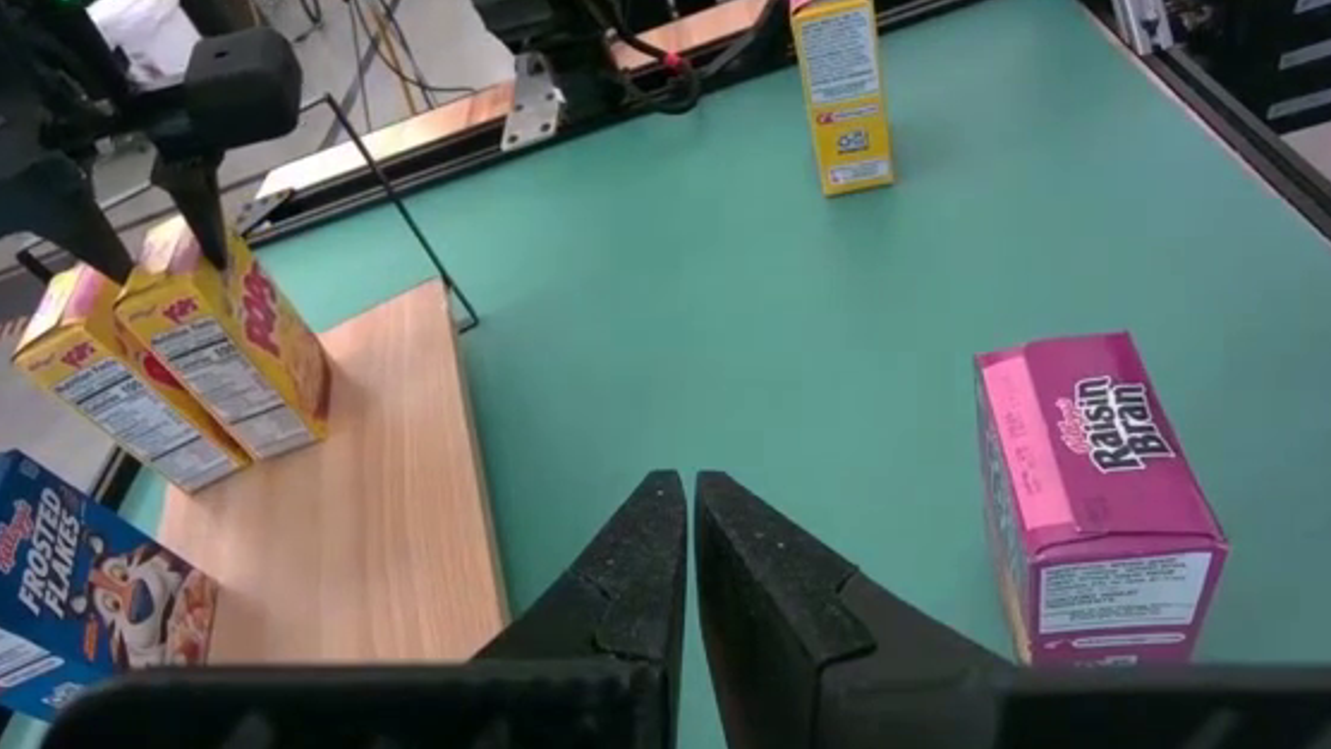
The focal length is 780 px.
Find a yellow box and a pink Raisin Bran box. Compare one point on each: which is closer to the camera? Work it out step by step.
Yellow box: pixel (831, 5), depth ≈ 40.2 cm
Pink Raisin Bran box: pixel (1107, 542), depth ≈ 18.2 cm
Compare the depths: 18.2 < 40.2
Closer: pink Raisin Bran box
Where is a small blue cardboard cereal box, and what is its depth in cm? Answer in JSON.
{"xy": [32, 599], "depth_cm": 28.9}
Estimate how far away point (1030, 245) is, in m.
0.406
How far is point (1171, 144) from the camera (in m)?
0.418
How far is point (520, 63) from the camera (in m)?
0.722
